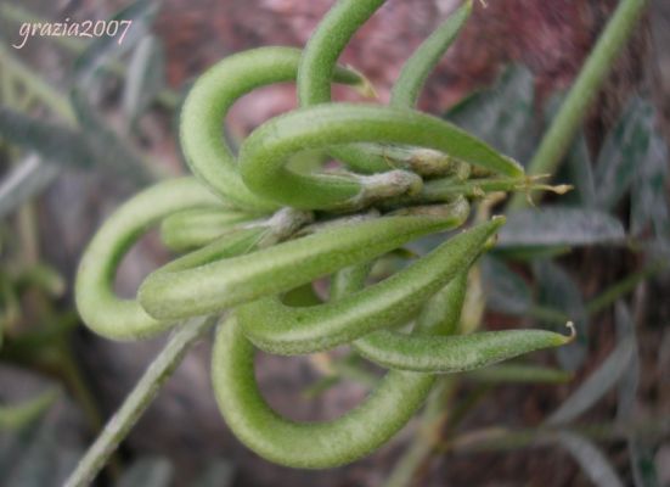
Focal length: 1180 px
How wide must the gripper open to fit around the blurry green leaf seen at 558,228? Give it in m. Answer: 0.004 meters.
Can you tell me whether the green seed pod seen at 272,267 or the blurry green leaf seen at 558,228 is closer to the camera? Answer: The green seed pod.
What would you say the width of the green seed pod seen at 272,267 is? Give it in m. Answer: 0.003 meters.
